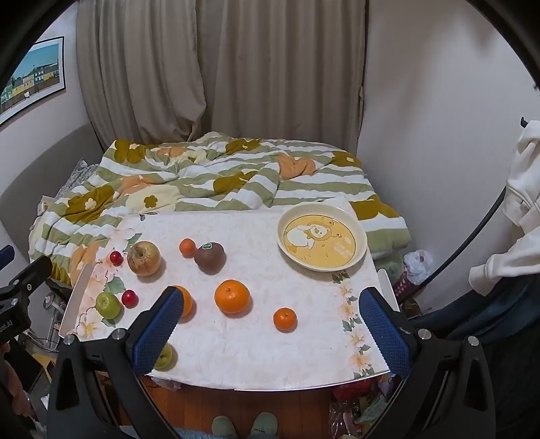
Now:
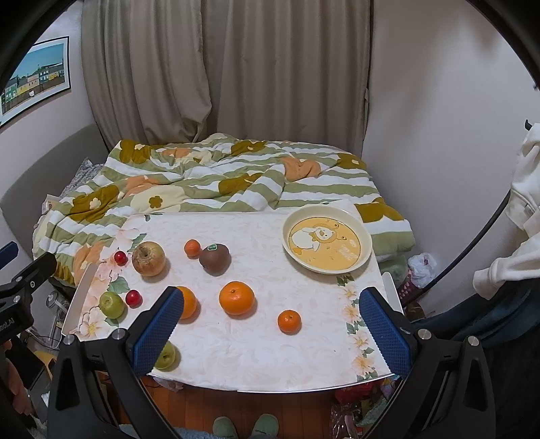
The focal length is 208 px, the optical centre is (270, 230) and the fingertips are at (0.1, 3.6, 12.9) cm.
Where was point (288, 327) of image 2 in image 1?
[284, 325]
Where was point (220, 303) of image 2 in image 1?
[216, 301]
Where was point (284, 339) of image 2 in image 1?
[281, 337]
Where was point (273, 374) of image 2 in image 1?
[271, 372]
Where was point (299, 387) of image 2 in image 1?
[297, 385]
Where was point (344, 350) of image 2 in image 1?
[341, 347]
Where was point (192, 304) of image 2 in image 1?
[188, 303]
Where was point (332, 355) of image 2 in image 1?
[329, 352]
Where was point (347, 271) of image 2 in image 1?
[343, 269]
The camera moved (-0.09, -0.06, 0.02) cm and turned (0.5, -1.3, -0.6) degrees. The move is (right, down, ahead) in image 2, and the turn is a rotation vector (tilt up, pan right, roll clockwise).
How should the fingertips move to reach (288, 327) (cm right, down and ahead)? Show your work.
Same point in image 1: (284, 325)
Lens distortion: small
With the camera's turn undone = (284, 325) rotated by (-0.5, 1.3, 0.6) degrees = (288, 328)
Parallax in y = 328 - 327 = 1 px, too small to triangulate
Estimated depth ≈ 29.7 cm
Right of the camera ≈ 2.7 cm
Down from the camera ≈ 14.9 cm
Offset = (right, down, depth) - fingertips = (2.7, 14.9, 29.7) - (0.1, 3.6, 12.9) = (2.6, 11.3, 16.8) cm
Between the fingers? no
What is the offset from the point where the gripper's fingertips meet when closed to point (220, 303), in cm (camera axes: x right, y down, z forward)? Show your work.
Same point in image 1: (216, 301)
Lens distortion: small
With the camera's turn undone = (216, 301) rotated by (-0.5, 1.3, 0.6) degrees = (220, 302)
Parallax in y = 302 - 303 = -1 px, too small to triangulate
Estimated depth ≈ 31.7 cm
Right of the camera ≈ -8.1 cm
Down from the camera ≈ 11.8 cm
Offset = (right, down, depth) - fingertips = (-8.1, 11.8, 31.7) - (0.1, 3.6, 12.9) = (-8.2, 8.2, 18.8) cm
Between the fingers? no
